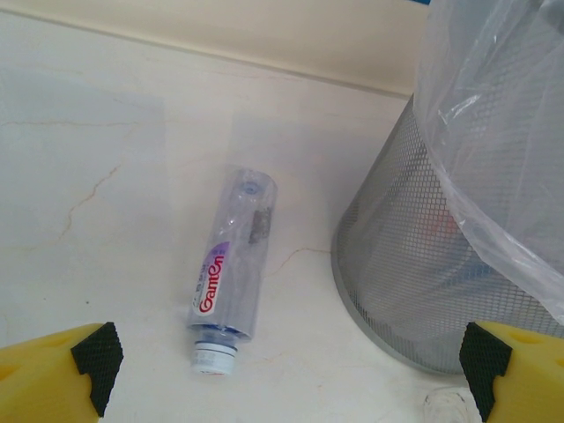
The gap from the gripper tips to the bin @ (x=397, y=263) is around 21.0cm.
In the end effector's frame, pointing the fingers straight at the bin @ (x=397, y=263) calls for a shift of 9.1cm right and 8.9cm down.
